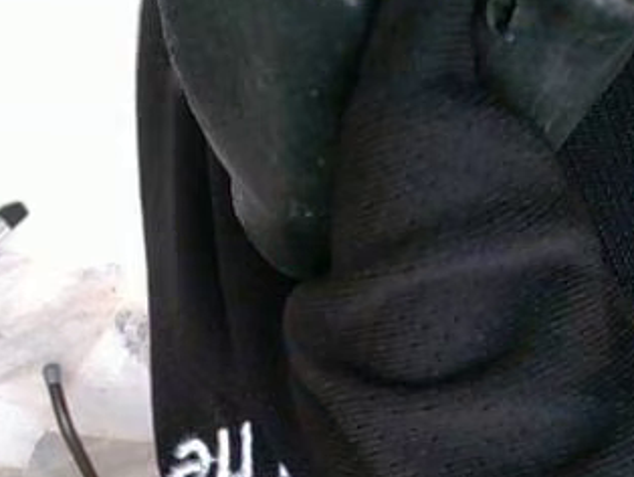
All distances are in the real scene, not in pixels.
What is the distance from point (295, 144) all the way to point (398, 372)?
1.9 cm

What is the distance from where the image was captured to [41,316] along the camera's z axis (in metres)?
1.140

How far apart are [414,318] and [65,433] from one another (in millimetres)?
1233

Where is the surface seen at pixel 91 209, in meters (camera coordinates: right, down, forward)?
(-0.285, -0.035, 1.036)

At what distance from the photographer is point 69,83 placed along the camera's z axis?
3.077 feet

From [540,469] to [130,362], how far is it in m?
1.205

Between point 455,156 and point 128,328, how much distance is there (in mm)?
1152

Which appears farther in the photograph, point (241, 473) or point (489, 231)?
point (241, 473)

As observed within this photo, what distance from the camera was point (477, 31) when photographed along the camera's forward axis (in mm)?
59

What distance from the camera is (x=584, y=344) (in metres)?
0.057

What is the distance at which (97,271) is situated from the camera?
43.21 inches

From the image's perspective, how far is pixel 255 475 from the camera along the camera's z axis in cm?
9.7

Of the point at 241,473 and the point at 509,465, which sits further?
the point at 241,473

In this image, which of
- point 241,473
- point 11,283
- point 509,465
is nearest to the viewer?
point 509,465

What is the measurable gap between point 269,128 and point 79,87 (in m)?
0.932

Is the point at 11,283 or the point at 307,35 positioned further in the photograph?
the point at 11,283

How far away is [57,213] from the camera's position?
1.036m

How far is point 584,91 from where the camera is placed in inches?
2.49

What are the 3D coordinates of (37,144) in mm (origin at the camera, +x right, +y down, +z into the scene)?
(-332, -109, 979)

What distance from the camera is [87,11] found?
893mm

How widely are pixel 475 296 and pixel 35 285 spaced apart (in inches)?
44.21

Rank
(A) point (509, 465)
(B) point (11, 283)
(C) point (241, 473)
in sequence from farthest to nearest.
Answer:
(B) point (11, 283) > (C) point (241, 473) > (A) point (509, 465)

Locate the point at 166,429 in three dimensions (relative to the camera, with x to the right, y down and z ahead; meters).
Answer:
(-0.023, 0.029, 0.119)
